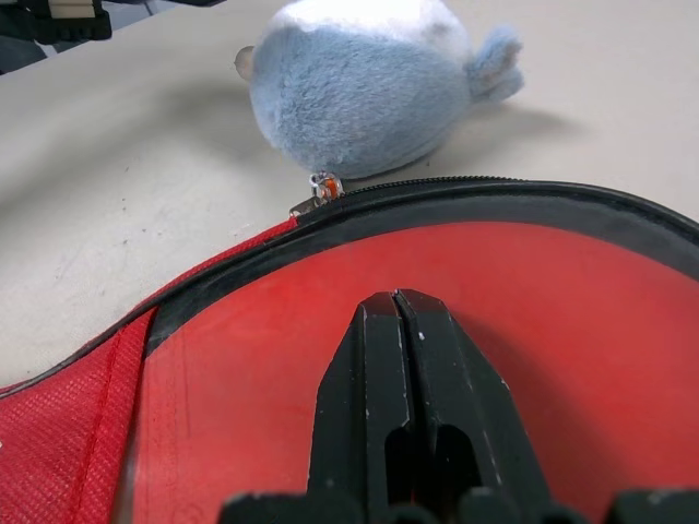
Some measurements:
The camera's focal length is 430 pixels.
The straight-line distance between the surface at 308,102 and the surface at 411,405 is 4.6 inches.
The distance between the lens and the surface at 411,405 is 2.5 inches.
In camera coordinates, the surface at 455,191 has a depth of 5.2 inches.
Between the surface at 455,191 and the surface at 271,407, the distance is 3.2 inches.
